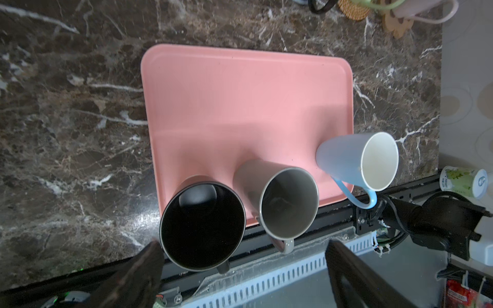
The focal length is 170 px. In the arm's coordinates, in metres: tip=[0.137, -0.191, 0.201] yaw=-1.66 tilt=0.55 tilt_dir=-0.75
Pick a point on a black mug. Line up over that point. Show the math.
Black mug: at (203, 227)
Where the gripper would land: (202, 184)
Error right in the picture ≈ -0.003 m
Error up in the picture ≈ -0.058 m
Picture right, in the arm's axes = (cos(yaw), sin(yaw)) = (cos(-1.66), sin(-1.66)) = (-0.089, -0.996)
Picture up, in the arm's axes = (-sin(yaw), cos(yaw)) = (0.996, -0.089)
Move = error right × picture right + error up × picture up = -0.003 × (-0.089, -0.996) + (-0.058) × (0.996, -0.089) = (-0.058, 0.008) m
New position = tip + move = (0.137, -0.191) + (-0.058, 0.008) = (0.079, -0.183) m
Length of the move = √((-0.058)² + 0.008²) = 0.059 m
Lined up already (within 0.02 m)? 0.059 ≥ 0.02, so no
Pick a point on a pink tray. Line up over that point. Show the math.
Pink tray: at (239, 106)
Where the gripper would land: (202, 184)
Error right in the picture ≈ 0.062 m
Error up in the picture ≈ 0.116 m
Picture right, in the arm's axes = (cos(yaw), sin(yaw)) = (cos(-1.66), sin(-1.66)) = (-0.089, -0.996)
Picture up, in the arm's axes = (-sin(yaw), cos(yaw)) = (0.996, -0.089)
Move = error right × picture right + error up × picture up = 0.062 × (-0.089, -0.996) + 0.116 × (0.996, -0.089) = (0.110, -0.072) m
New position = tip + move = (0.137, -0.191) + (0.110, -0.072) = (0.247, -0.263) m
Length of the move = √(0.110² + (-0.072)²) = 0.131 m
Lined up already (within 0.02 m)? 0.131 ≥ 0.02, so no
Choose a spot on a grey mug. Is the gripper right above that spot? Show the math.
Grey mug: at (289, 203)
Where the gripper would land: (202, 184)
Error right in the picture ≈ 0.117 m
Error up in the picture ≈ -0.024 m
Picture right, in the arm's axes = (cos(yaw), sin(yaw)) = (cos(-1.66), sin(-1.66)) = (-0.089, -0.996)
Picture up, in the arm's axes = (-sin(yaw), cos(yaw)) = (0.996, -0.089)
Move = error right × picture right + error up × picture up = 0.117 × (-0.089, -0.996) + (-0.024) × (0.996, -0.089) = (-0.034, -0.114) m
New position = tip + move = (0.137, -0.191) + (-0.034, -0.114) = (0.103, -0.305) m
Length of the move = √((-0.034)² + (-0.114)²) = 0.119 m
Lined up (within 0.02 m)? 0.119 ≥ 0.02, so no
